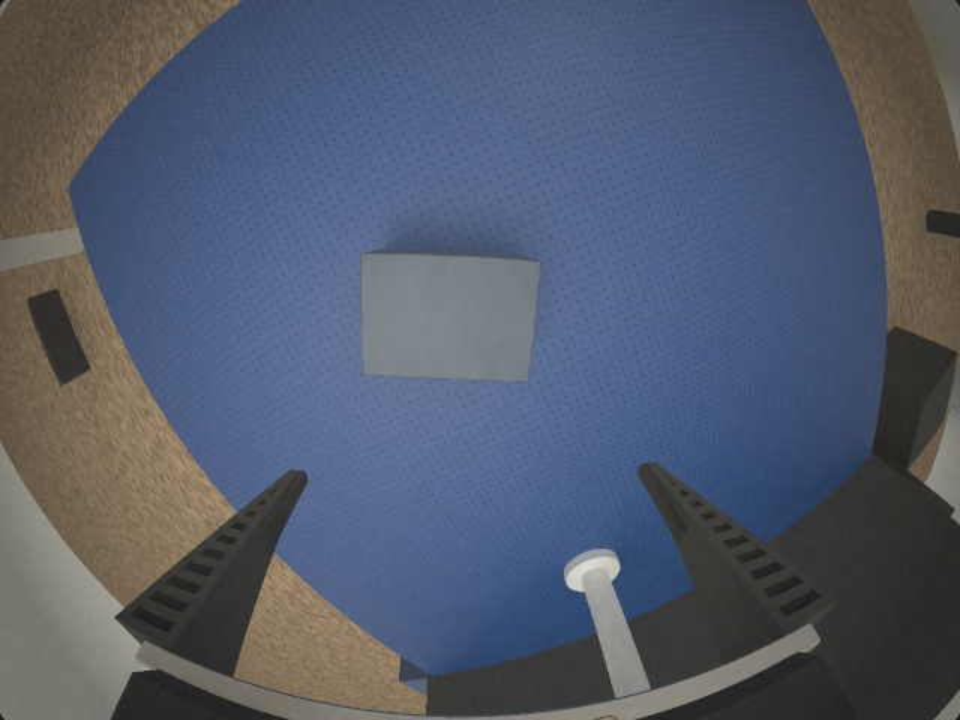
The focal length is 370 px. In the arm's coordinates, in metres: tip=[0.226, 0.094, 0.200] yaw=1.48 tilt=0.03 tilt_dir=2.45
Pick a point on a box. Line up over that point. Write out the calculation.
Box: at (449, 314)
Where the gripper would land: (465, 329)
Error right in the image ≈ -0.012 m
Error up in the image ≈ 0.013 m
Image right, in the arm's axes = (cos(yaw), sin(yaw)) = (cos(1.48), sin(1.48)) = (0.091, 0.996)
Image up, in the arm's axes = (-sin(yaw), cos(yaw)) = (-0.996, 0.091)
Move = error right × image right + error up × image up = -0.012 × (0.091, 0.996) + 0.013 × (-0.996, 0.091) = (-0.014, -0.011) m
Target = tip + move = (0.226, 0.094) + (-0.014, -0.011) = (0.212, 0.083) m
Distance to move = √((-0.014)² + (-0.011)²) = 0.018 m
Lined up already (within 0.02 m)? 0.018 < 0.02, so yes
